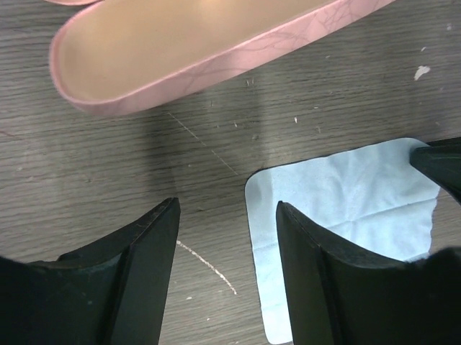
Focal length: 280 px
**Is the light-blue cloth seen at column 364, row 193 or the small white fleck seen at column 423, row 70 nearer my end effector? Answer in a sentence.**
Measured against the light-blue cloth seen at column 364, row 193 and the small white fleck seen at column 423, row 70, the gripper tips sit closer to the light-blue cloth.

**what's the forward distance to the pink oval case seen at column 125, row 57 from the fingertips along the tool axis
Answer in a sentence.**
In the pointing direction, the distance still to close between the jaws and the pink oval case seen at column 125, row 57 is 2.1cm.

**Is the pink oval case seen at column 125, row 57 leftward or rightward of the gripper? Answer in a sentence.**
Relative to my fingers, the pink oval case seen at column 125, row 57 is on my left.

